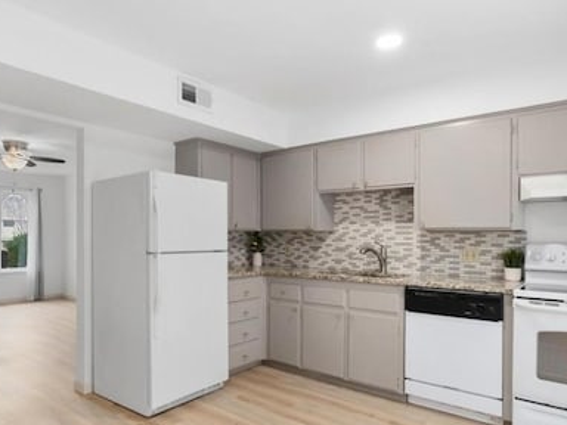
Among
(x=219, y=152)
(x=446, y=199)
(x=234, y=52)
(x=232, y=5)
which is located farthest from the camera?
(x=219, y=152)

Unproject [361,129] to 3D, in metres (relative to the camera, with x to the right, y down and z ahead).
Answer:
(0.67, -0.73, 4.00)

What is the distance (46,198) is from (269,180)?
551 cm

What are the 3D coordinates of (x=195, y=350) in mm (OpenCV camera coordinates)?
(-688, 1074, 3222)

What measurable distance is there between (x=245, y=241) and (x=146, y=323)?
1987mm

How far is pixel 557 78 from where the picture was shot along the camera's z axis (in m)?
3.21

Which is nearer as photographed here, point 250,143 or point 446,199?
point 446,199

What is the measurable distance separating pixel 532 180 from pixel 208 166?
2.56 meters

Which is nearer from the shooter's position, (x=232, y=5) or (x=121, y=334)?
(x=232, y=5)

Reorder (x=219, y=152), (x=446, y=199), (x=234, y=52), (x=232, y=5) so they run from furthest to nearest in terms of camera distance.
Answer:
1. (x=219, y=152)
2. (x=446, y=199)
3. (x=234, y=52)
4. (x=232, y=5)

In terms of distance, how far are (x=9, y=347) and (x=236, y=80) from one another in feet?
12.7

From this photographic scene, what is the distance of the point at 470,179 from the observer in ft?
11.3

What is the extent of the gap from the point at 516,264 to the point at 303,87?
2139mm

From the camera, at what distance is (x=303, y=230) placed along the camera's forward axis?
181 inches

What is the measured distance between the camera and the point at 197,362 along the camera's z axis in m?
3.23

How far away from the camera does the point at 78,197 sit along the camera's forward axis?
340 cm

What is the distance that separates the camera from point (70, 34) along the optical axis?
2557 mm

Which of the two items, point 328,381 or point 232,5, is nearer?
point 232,5

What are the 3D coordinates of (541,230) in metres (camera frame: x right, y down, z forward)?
(1.82, 0.15, 3.30)

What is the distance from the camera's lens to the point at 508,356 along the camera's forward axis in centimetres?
299

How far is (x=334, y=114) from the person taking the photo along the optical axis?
417cm

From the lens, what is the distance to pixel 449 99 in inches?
141

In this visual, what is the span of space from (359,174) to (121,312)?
234 centimetres
